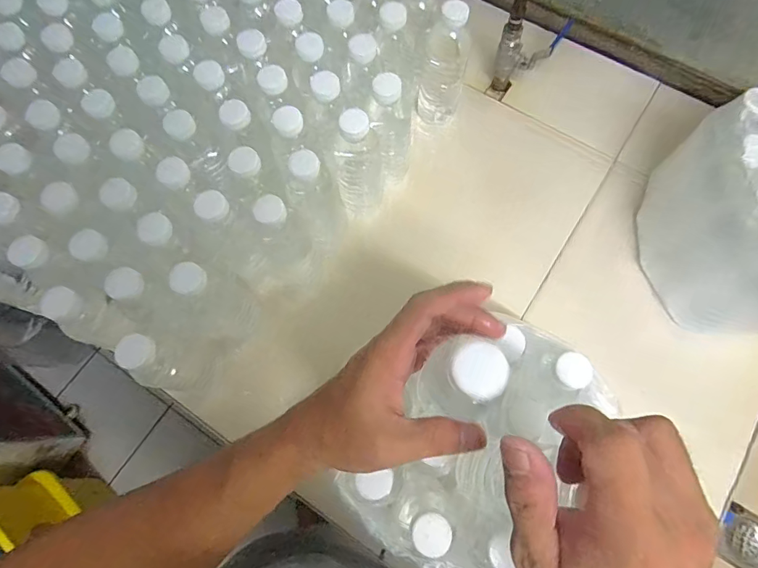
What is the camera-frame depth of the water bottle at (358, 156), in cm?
52.0
